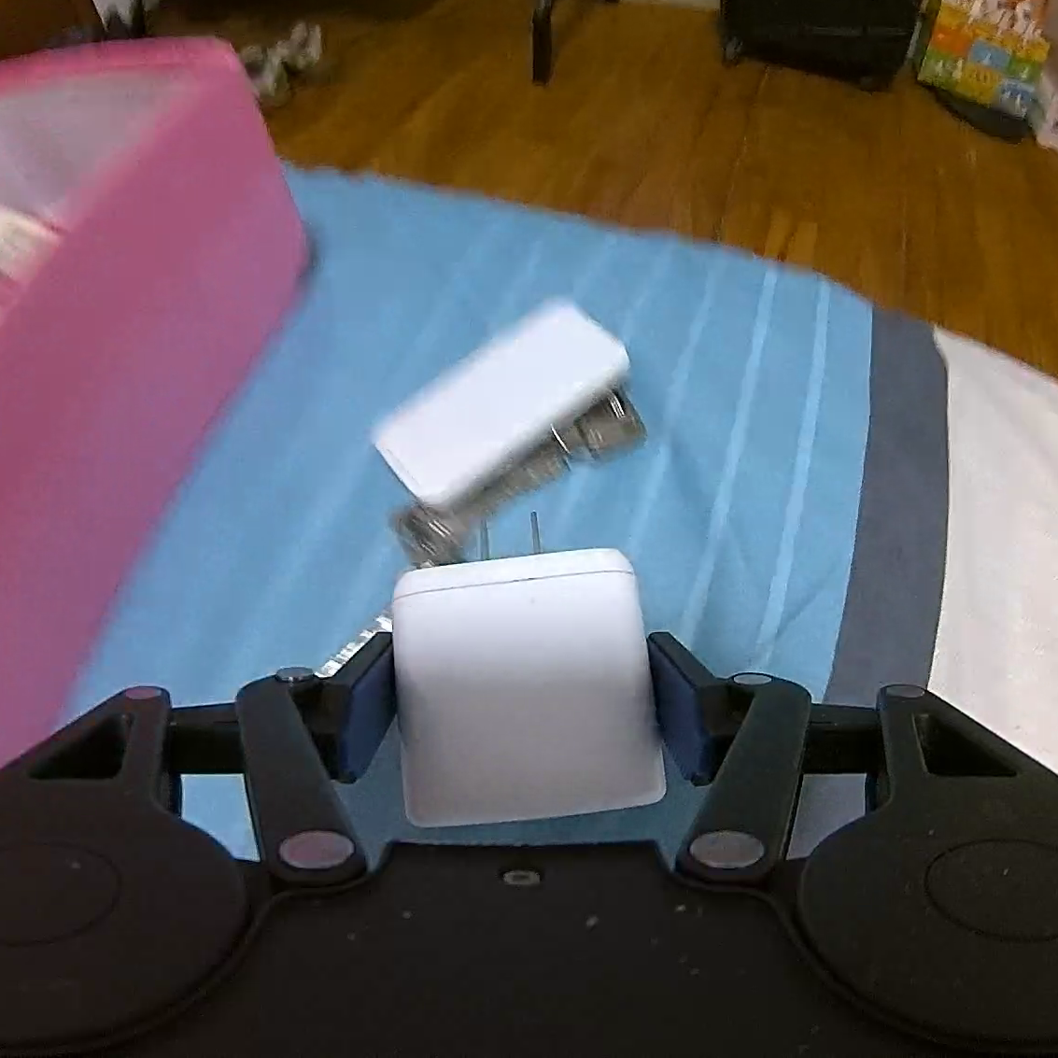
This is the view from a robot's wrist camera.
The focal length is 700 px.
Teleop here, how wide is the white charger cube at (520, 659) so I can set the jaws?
approx. 4.7 cm
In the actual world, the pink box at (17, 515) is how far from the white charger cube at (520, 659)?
approx. 14.8 cm
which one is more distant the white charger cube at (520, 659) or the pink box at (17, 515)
the pink box
